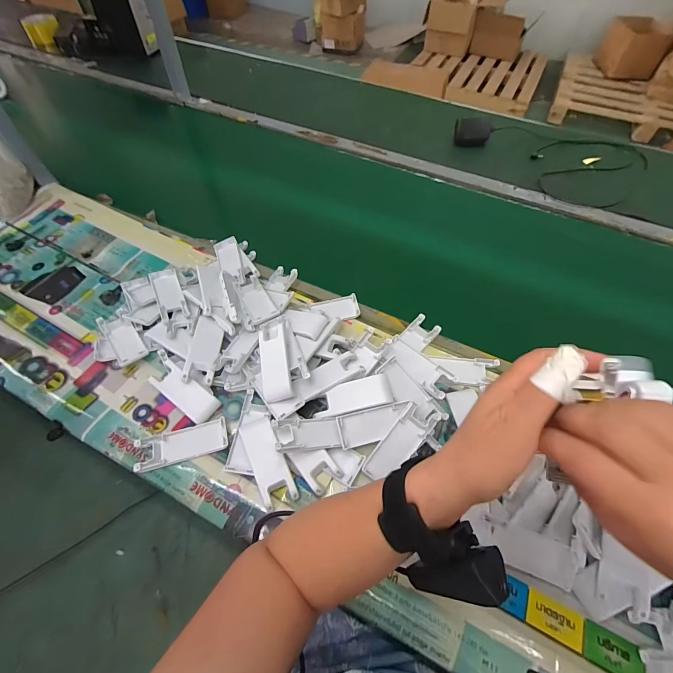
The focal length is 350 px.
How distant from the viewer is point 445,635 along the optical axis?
33.1 centimetres

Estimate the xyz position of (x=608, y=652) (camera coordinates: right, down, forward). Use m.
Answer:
(0.255, 0.295, 0.324)

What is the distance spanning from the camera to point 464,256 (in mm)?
761

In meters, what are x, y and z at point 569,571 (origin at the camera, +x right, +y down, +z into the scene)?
(0.232, 0.234, 0.345)

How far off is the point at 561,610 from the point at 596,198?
75.3 cm

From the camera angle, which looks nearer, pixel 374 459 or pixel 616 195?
pixel 374 459

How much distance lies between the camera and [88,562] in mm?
1006

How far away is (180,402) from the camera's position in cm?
45.3

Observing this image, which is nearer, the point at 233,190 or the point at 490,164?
the point at 490,164

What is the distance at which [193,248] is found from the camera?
0.618 m

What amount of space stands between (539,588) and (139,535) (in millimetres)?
1078

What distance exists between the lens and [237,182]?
951 millimetres

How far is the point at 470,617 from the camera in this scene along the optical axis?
1.102ft

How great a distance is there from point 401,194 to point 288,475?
0.628 m

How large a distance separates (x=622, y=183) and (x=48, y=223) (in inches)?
46.33

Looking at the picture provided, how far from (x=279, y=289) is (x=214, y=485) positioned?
29.0cm

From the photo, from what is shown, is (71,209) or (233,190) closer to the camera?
(71,209)

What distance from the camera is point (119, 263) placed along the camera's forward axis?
0.606 meters

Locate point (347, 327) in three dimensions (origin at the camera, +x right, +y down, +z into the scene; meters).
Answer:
(0.017, -0.014, 0.528)

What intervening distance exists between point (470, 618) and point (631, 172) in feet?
3.045

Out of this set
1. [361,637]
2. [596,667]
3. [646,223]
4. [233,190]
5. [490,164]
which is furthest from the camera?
[233,190]

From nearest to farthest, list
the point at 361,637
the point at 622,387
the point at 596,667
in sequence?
the point at 622,387 < the point at 596,667 < the point at 361,637

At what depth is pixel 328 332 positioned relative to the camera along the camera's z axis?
0.486 m
